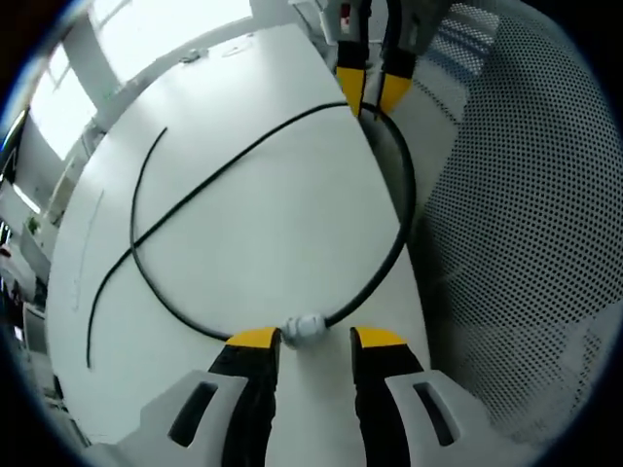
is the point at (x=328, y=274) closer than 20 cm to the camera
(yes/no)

yes

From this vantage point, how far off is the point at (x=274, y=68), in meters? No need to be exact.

That's 0.37 m.

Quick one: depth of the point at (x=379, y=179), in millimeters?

Estimated at 189 mm.

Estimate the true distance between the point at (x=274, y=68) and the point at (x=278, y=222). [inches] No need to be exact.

The distance is about 17 in.

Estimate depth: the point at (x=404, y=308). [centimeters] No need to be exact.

That's 14 cm.

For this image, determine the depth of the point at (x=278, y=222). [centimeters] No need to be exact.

It's 18 cm away.

